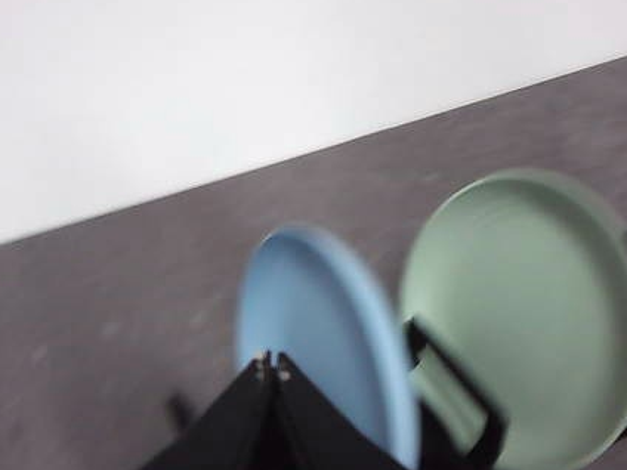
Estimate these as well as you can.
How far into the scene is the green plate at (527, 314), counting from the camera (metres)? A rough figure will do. The depth is 0.48 metres.
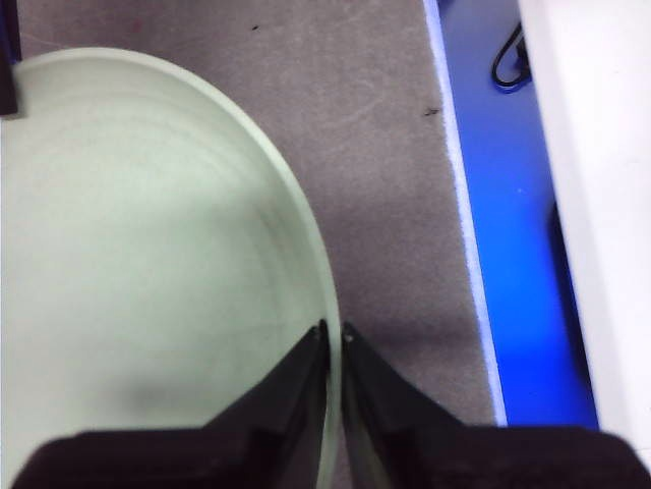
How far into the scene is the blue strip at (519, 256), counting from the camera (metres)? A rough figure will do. The depth is 0.96 metres.
